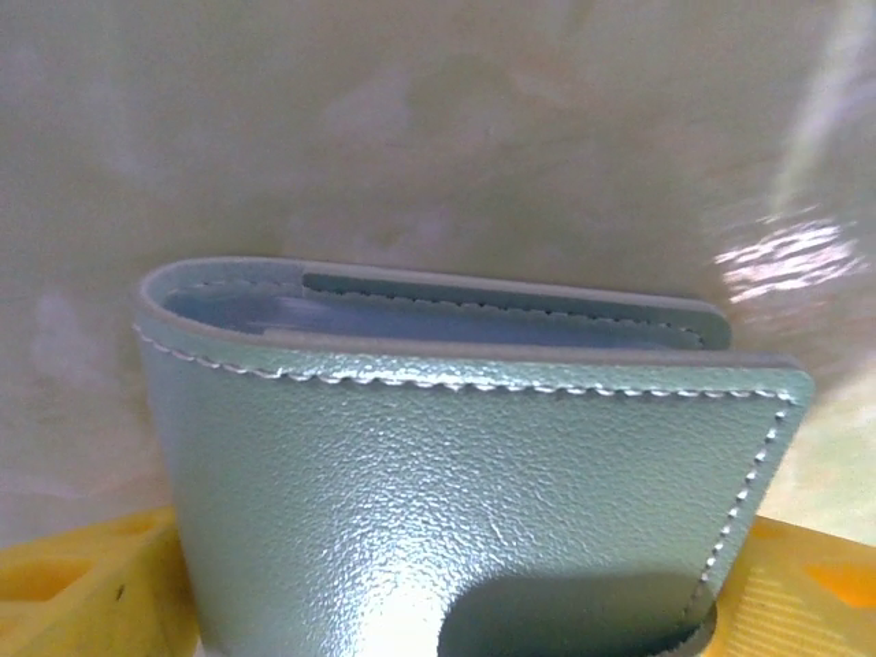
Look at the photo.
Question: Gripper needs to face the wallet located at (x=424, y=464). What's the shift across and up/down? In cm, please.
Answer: Left: 0.2 centimeters / up: 3.3 centimeters

